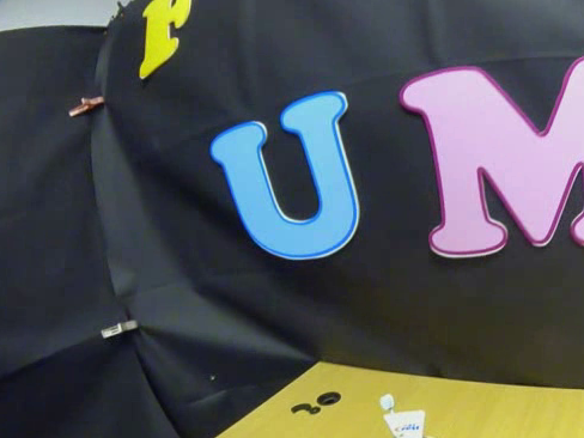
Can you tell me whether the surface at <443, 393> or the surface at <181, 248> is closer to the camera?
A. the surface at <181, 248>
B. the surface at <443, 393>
B
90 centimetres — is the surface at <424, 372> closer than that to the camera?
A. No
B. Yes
B
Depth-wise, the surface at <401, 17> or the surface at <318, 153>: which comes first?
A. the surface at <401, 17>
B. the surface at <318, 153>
A
